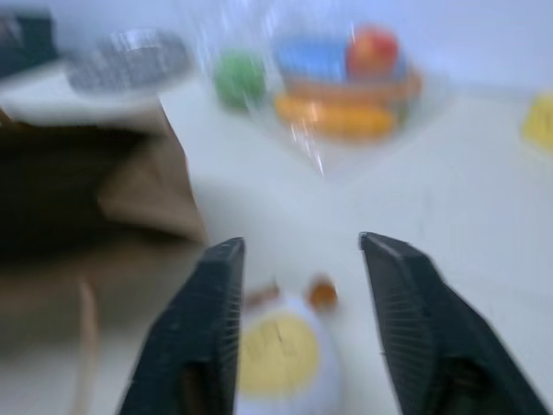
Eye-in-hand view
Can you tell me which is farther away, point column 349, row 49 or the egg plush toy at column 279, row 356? point column 349, row 49
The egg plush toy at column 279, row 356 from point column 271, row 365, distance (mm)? 6
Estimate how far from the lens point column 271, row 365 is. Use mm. 168
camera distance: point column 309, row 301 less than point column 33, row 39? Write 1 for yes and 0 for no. 1
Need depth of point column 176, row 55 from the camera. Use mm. 617
